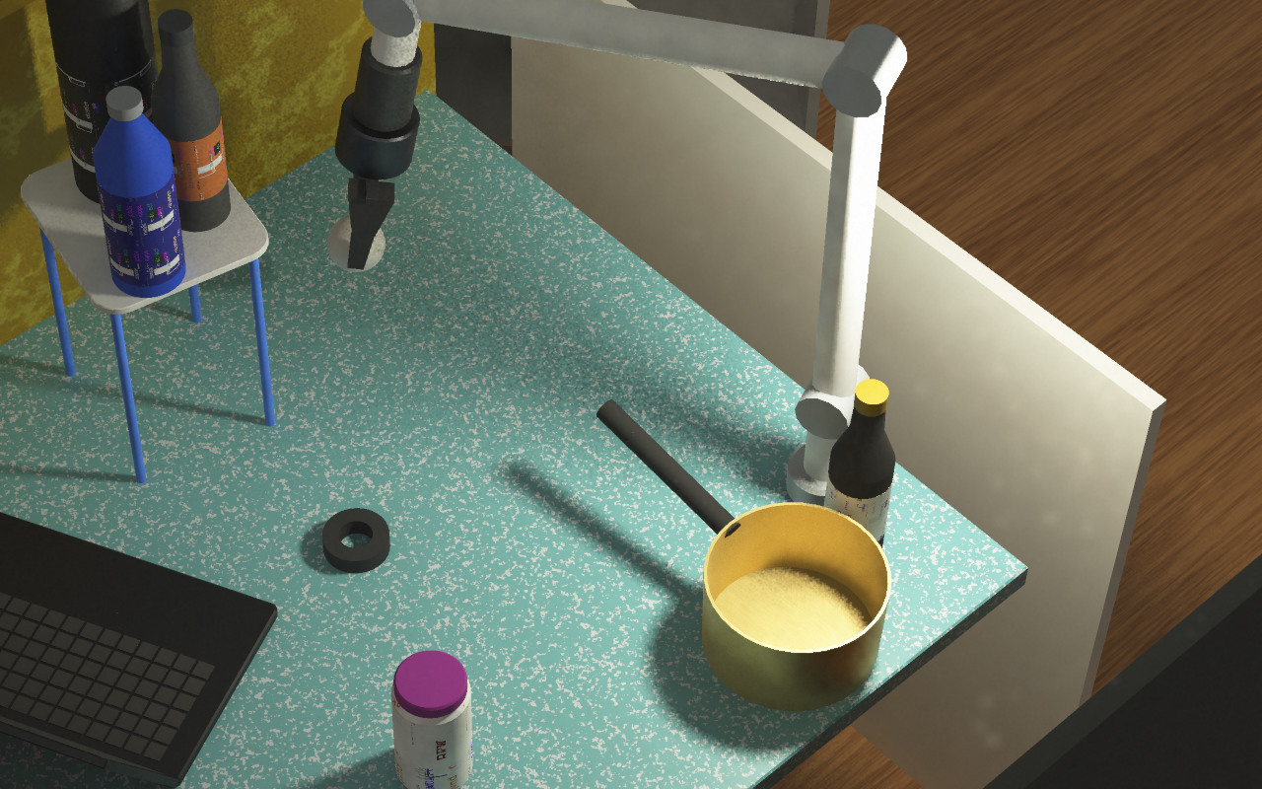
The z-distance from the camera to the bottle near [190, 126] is 8.4 feet.
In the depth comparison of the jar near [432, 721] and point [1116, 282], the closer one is the jar near [432, 721].
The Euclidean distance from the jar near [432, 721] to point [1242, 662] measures 2.2 feet.
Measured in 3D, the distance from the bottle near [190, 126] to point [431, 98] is 2.1 feet.
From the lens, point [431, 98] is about 10.4 feet away.
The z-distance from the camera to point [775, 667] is 8.6 feet.
